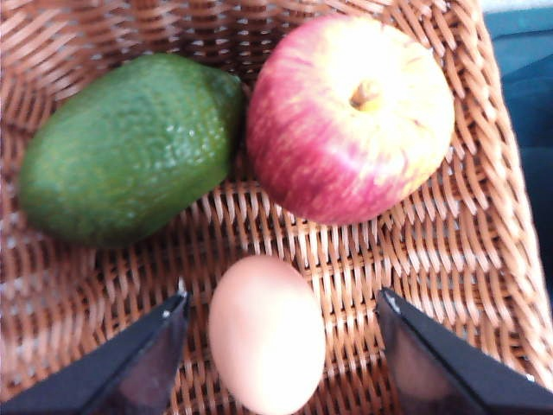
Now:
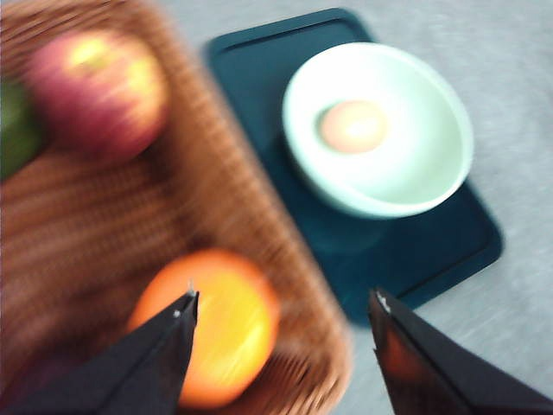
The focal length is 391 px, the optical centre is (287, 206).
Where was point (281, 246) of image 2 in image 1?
out of view
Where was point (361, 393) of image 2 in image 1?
out of view
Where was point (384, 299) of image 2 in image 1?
on the gripper
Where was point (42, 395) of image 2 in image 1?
on the gripper
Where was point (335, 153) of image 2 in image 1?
out of view
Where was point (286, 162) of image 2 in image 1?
hidden
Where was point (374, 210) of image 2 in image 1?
out of view
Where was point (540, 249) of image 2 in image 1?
out of view
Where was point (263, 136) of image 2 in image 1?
hidden
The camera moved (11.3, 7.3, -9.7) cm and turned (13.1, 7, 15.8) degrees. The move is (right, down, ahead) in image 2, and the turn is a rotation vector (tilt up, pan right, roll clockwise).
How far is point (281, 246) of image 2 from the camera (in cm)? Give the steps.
Same point in image 1: out of view, so can't triangulate
Depth by eye ≈ 23.0 cm
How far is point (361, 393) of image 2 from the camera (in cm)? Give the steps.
Same point in image 1: out of view, so can't triangulate
Depth by eye ≈ 27.3 cm
